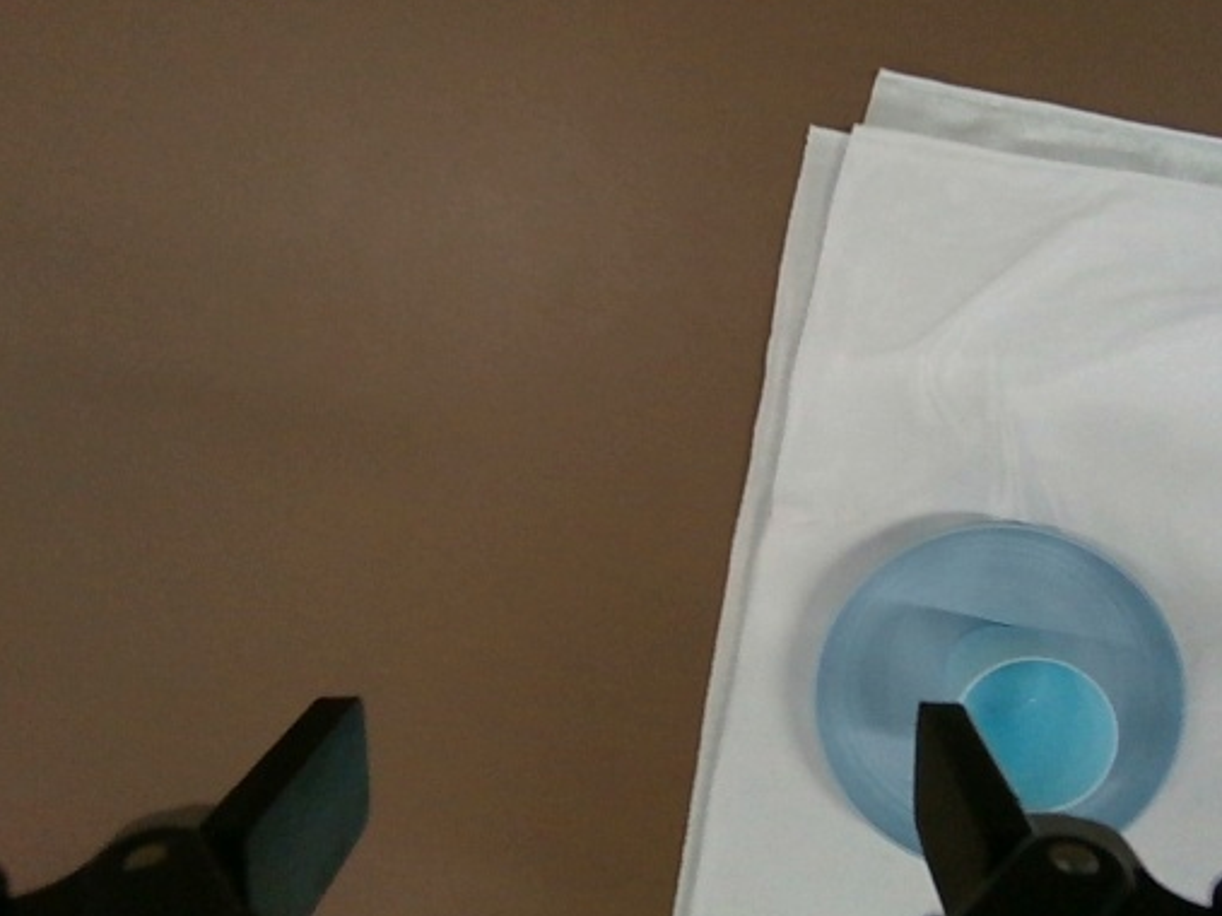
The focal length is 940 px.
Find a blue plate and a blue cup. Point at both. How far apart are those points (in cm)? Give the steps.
Blue plate: pixel (885, 656), depth ≈ 52.2 cm
Blue cup: pixel (1037, 724), depth ≈ 49.1 cm
Difference in the image plane ≈ 7.9 cm
Depth difference = 52.2 - 49.1 = 3.1 cm
Straight-line distance = √(difference in the image plane² + depth difference²) = √(7.9² + 3.1²) = 8.5 cm
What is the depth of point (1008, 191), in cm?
50.0
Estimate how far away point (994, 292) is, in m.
0.506
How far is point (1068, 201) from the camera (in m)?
0.498
